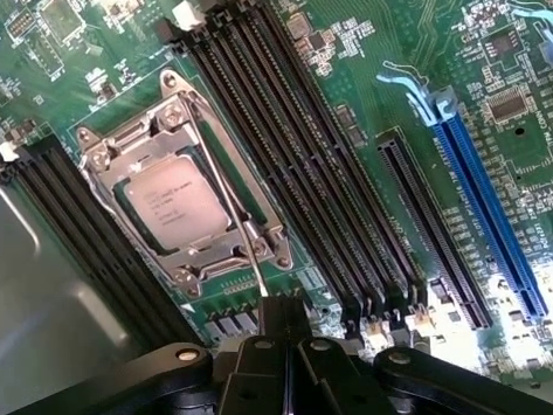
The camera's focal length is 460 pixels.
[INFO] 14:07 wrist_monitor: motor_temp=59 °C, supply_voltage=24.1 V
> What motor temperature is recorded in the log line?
The recorded motor temperature is 59 °C.
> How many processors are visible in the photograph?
One processor.
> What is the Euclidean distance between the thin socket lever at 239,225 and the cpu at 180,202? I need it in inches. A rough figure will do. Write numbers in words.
one inch
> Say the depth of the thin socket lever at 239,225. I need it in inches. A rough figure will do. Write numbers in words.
eight inches
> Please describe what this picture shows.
The picture shows a black gripper at the lower edge in front of a green circuit board fitted with a processor socket, a thin metal lever and several long slots.
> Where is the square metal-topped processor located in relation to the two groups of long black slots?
The processor is located between the two groups of long black slots.
